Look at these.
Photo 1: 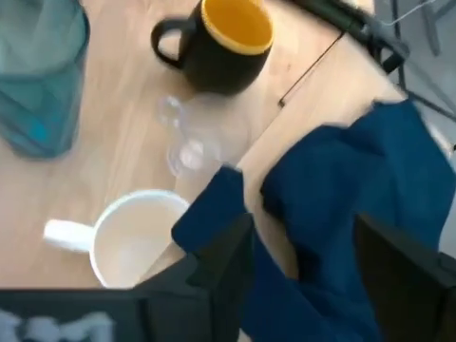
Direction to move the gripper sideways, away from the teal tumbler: right.
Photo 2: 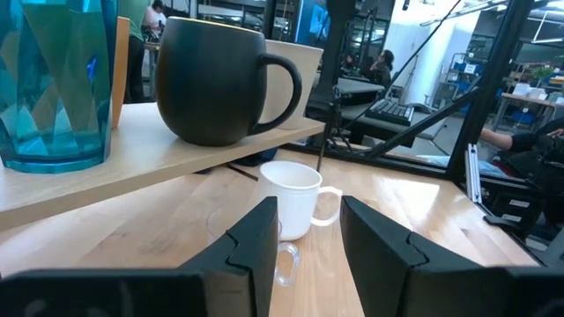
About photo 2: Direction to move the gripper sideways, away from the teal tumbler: right.
